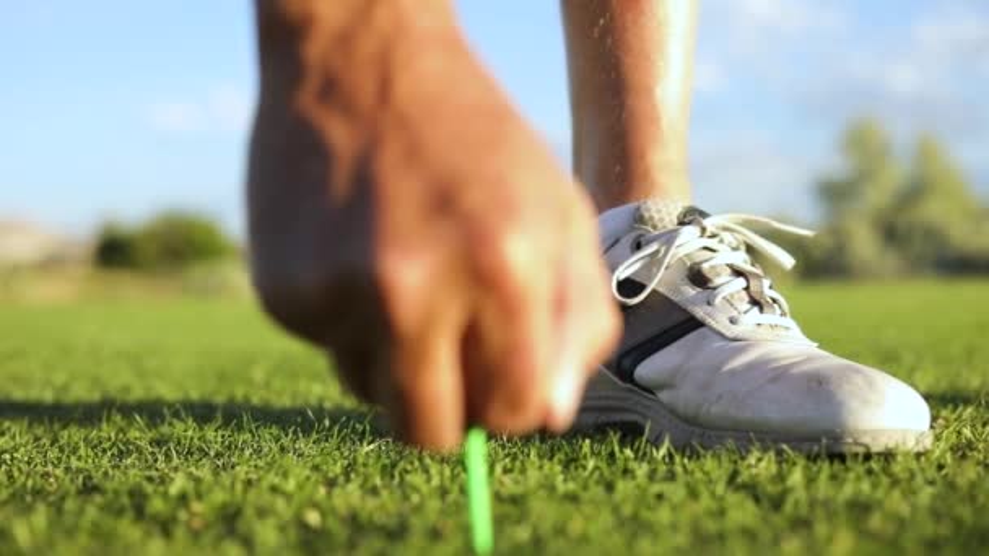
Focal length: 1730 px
Prompt: Range to the white golf shoe? Answer in centimeters.
Response: 112.2

